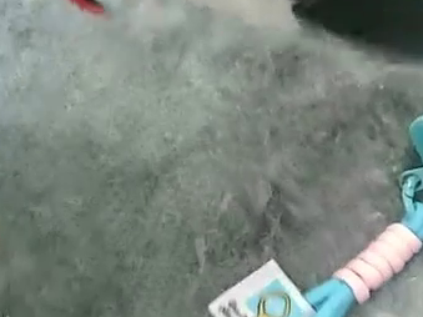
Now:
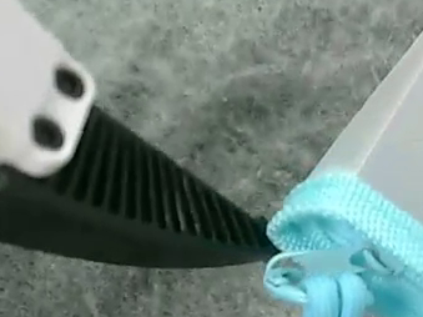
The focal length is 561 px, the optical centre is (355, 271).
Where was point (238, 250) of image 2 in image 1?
moved
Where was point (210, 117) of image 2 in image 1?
[357, 102]
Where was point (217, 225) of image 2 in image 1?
moved
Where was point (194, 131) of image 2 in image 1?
[338, 111]
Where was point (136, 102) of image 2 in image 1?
[292, 68]
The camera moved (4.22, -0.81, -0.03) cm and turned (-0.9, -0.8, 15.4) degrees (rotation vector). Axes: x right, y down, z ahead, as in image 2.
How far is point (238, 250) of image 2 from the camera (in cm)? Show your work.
Same point in image 1: it moved, so can't triangulate
Depth: about 12.9 cm
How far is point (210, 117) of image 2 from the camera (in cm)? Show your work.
Same point in image 1: (357, 102)
Lens distortion: small
Without the rotation = (357, 102) rotated by (0.9, 0.8, -15.4) degrees = (318, 97)
Disparity in x = 318 - 210 = 108 px
Pixels from centre = 318 - 355 = -37 px
Depth = (focal length * move right - pixels from centre * move ahead) / disparity = (561 * 4.22 - (-37) * (-0.03)) / 108 = (2367.42 - 1.11) / 108 = 2366.31 / 108 = 21.9 cm
